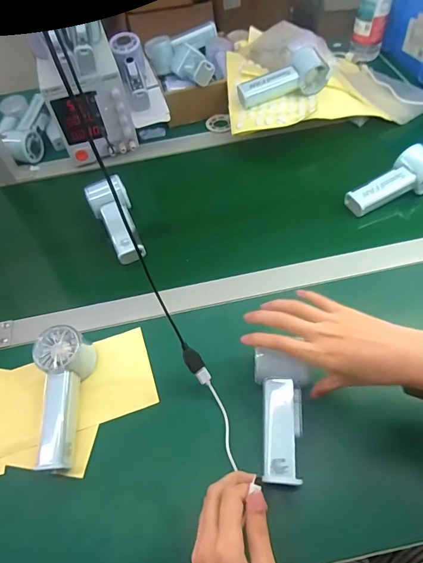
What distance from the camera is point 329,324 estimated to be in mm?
371

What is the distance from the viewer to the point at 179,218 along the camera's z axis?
0.87m

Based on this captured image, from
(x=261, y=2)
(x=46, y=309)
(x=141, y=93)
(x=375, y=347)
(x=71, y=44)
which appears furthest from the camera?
(x=261, y=2)

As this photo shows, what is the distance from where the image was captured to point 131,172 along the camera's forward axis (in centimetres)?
79.3

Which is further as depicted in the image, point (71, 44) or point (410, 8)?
point (410, 8)

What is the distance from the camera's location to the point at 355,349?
1.160 ft

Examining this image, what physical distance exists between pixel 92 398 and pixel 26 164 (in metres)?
0.50

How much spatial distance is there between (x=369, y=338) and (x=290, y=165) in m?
0.56

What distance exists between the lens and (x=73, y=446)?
41.6cm

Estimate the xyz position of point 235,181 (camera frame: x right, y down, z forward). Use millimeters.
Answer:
(53, -224, 851)

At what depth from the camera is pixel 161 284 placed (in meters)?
0.91

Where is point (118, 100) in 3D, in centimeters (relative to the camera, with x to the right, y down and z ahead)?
(-15.5, -30.0, 62.8)

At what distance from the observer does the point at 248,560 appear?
0.949 ft

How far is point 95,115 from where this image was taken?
0.64 meters

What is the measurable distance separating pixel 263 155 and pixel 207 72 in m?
0.21

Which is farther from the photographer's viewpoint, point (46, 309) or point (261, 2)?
point (261, 2)

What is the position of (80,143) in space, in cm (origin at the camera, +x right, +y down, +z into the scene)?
(-23.5, -24.8, 67.8)

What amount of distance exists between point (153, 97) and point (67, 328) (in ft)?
1.53

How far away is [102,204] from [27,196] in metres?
0.27

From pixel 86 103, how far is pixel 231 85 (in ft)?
0.86

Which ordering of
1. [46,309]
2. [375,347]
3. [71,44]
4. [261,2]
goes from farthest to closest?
[261,2]
[46,309]
[71,44]
[375,347]

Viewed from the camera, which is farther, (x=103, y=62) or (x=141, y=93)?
(x=141, y=93)

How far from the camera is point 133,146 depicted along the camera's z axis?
0.71m
